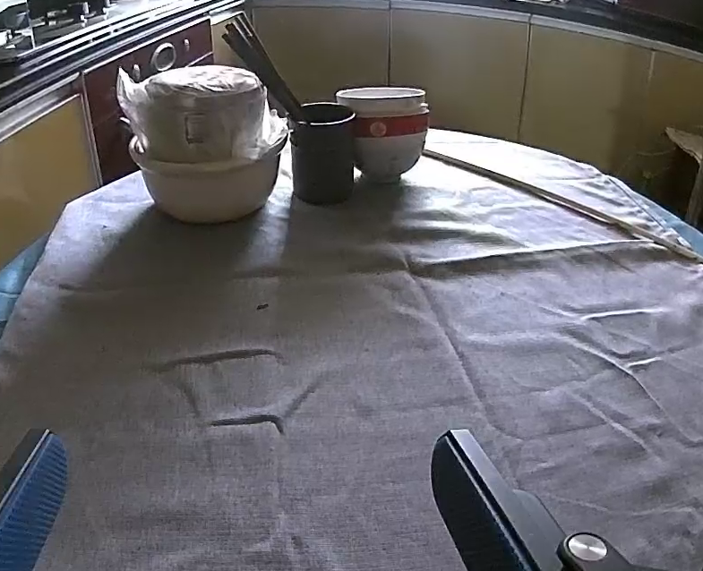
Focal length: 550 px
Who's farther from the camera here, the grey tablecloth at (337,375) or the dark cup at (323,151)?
The dark cup
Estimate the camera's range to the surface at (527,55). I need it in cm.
152.5 centimetres
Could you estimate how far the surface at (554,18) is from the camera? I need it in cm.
145.5 centimetres
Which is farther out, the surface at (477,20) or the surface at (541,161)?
The surface at (477,20)
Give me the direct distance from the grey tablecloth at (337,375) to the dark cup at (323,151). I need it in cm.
29.9 centimetres
